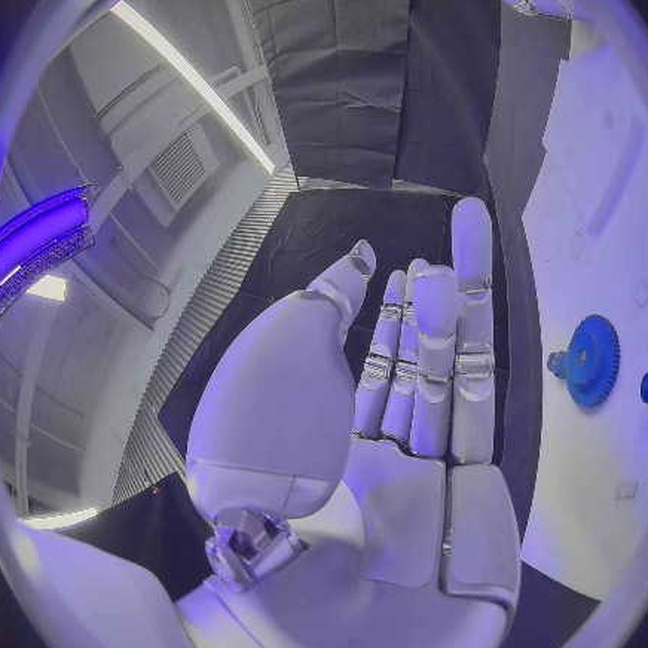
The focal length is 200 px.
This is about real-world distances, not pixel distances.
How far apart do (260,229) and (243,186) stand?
0.801 meters

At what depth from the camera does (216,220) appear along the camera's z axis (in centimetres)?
156.9

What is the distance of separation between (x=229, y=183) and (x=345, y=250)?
1.623 metres

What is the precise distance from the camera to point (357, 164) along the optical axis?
3.399 ft

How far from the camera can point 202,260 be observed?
1.371m

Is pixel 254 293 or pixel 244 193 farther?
pixel 244 193

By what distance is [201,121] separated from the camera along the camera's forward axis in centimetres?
133.7

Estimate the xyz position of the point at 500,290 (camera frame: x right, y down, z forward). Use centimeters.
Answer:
(74.6, -11.4, 65.3)

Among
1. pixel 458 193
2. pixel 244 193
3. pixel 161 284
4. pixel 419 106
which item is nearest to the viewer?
pixel 419 106

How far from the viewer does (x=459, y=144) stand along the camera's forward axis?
0.680 m

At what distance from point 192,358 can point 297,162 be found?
1163 millimetres

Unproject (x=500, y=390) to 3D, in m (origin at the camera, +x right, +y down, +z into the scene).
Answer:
(0.629, 0.195, 0.541)

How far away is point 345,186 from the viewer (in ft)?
4.075

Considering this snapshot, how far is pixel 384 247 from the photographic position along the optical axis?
916 millimetres

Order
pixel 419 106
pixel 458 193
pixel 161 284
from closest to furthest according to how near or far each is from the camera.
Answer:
pixel 419 106 → pixel 458 193 → pixel 161 284

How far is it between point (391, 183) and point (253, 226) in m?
0.997

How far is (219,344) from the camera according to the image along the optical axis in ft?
3.099

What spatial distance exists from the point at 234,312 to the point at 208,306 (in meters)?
0.243

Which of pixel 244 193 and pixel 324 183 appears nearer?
pixel 324 183

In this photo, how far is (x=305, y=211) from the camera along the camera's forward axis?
125.2cm

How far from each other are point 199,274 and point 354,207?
3.688ft

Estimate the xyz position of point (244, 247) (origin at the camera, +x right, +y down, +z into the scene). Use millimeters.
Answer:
(-554, -421, 1308)
